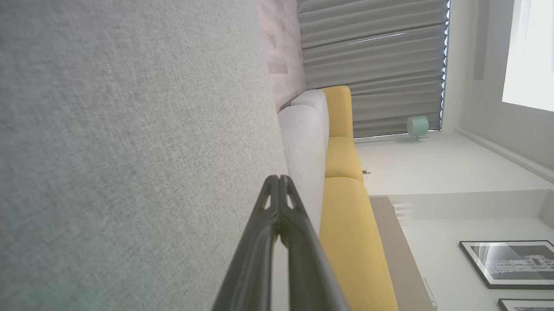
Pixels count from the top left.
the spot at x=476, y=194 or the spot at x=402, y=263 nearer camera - the spot at x=402, y=263
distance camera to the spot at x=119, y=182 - 0.11 m
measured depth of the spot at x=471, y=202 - 1.77 m
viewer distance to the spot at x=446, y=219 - 1.87 m
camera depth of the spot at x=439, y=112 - 3.22 m
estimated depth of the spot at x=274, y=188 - 0.09 m
